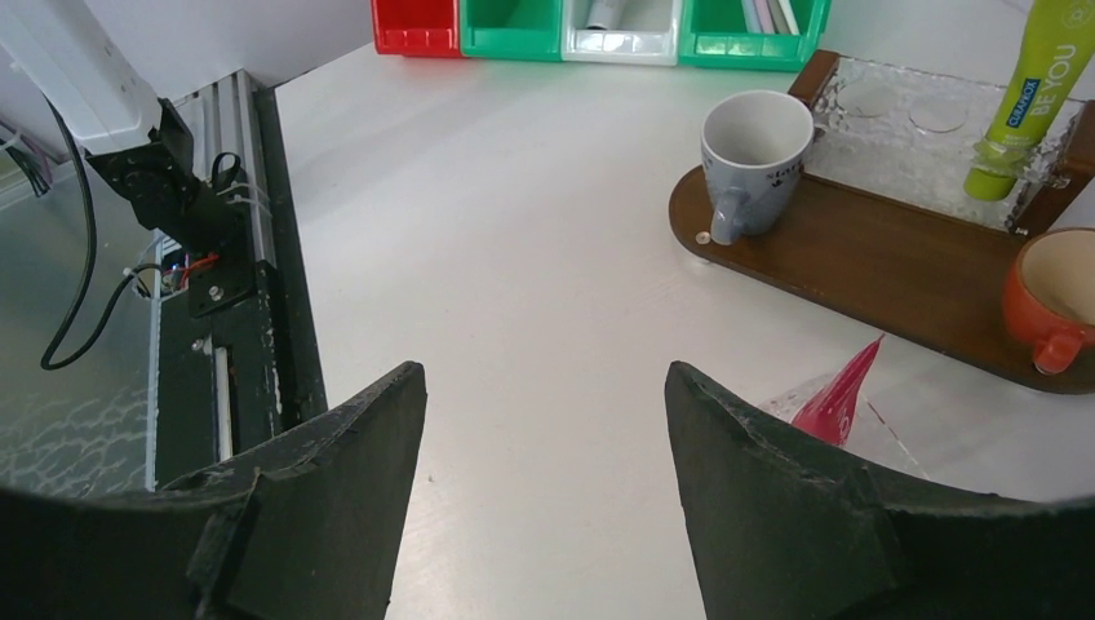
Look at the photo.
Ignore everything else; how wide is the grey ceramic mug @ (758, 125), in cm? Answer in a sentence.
The real width of the grey ceramic mug @ (758, 125) is roughly 5.9 centimetres.

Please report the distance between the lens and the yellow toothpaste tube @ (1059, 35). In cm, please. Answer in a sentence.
In camera coordinates, the yellow toothpaste tube @ (1059, 35) has a depth of 31.4 centimetres.

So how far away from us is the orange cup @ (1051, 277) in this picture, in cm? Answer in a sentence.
From the viewpoint of this photo, the orange cup @ (1051, 277) is 30.9 centimetres away.

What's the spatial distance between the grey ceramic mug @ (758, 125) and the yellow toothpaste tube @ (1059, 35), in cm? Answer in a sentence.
The 3D distance between the grey ceramic mug @ (758, 125) and the yellow toothpaste tube @ (1059, 35) comes to 16.3 centimetres.

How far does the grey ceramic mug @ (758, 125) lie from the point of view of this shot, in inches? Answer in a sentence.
From the viewpoint of this photo, the grey ceramic mug @ (758, 125) is 14.9 inches away.

